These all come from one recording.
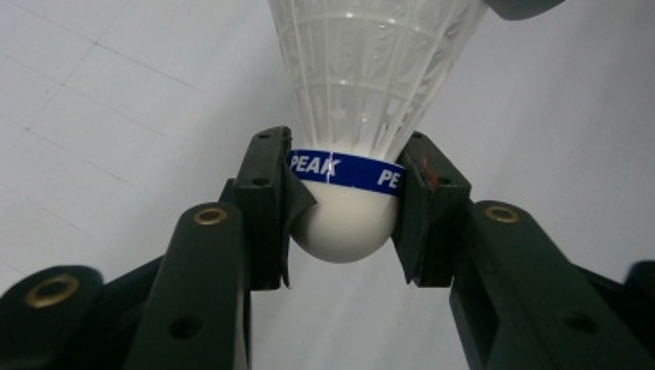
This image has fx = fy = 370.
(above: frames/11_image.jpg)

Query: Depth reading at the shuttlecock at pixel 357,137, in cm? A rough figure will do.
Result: 9
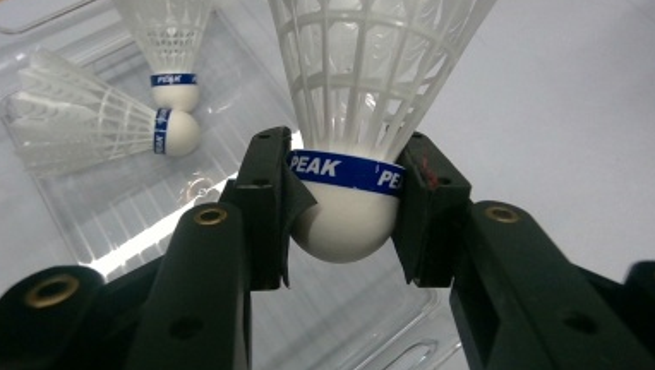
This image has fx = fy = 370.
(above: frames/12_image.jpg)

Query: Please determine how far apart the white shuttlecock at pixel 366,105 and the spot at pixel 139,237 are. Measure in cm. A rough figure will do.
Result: 17
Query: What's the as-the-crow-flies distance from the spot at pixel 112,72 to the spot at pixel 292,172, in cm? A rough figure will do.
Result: 20
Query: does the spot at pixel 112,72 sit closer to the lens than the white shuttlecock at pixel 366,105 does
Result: Nope
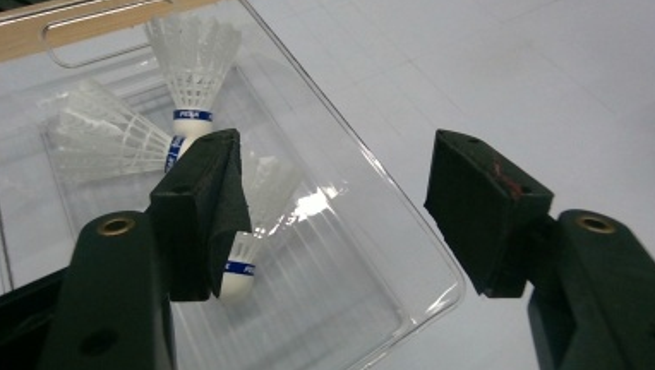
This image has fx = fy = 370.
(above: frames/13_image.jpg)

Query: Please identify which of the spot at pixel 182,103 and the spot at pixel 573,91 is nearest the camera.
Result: spot at pixel 182,103
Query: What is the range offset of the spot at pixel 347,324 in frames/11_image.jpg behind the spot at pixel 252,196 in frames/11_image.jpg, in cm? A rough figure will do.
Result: 8
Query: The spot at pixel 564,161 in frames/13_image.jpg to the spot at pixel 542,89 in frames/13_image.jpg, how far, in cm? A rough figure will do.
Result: 8
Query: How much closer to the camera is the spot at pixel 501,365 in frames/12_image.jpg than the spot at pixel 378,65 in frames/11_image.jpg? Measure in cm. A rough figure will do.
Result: 2
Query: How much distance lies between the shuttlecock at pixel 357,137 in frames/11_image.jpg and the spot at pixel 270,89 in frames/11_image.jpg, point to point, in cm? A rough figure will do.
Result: 12
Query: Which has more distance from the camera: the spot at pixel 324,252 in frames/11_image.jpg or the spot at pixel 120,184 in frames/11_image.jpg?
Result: spot at pixel 120,184 in frames/11_image.jpg
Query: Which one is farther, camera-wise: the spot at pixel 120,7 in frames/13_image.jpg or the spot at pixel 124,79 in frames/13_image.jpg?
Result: spot at pixel 120,7 in frames/13_image.jpg
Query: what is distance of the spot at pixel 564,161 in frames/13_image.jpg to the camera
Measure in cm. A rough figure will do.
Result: 29
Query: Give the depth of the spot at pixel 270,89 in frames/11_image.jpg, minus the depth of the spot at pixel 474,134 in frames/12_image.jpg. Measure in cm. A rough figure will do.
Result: -4
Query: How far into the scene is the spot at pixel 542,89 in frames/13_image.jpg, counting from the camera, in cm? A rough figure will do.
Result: 33
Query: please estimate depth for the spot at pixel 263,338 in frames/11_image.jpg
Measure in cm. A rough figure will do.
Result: 16
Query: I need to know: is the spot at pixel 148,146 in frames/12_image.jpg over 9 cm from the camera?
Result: Yep
